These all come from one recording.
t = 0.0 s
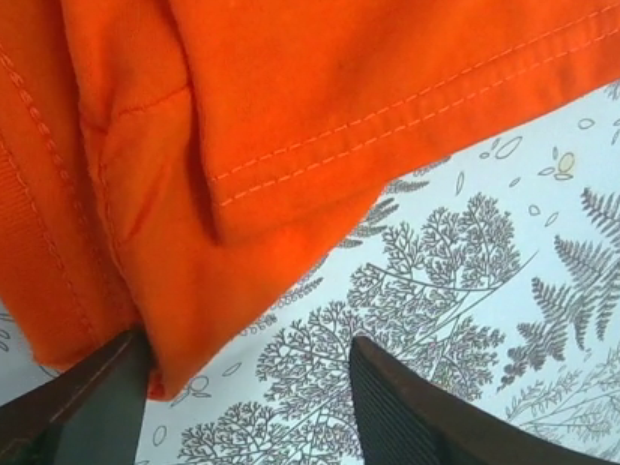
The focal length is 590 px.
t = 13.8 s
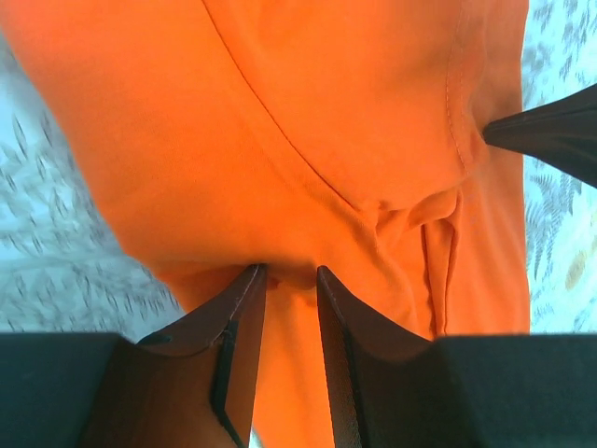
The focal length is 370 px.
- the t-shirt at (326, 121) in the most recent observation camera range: 140 mm
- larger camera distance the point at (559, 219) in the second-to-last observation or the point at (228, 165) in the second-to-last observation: the point at (559, 219) in the second-to-last observation
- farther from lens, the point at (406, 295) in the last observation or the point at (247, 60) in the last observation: the point at (406, 295) in the last observation
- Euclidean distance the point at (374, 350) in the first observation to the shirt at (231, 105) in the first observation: 61 mm
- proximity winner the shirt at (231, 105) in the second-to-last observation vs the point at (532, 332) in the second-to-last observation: the shirt at (231, 105) in the second-to-last observation
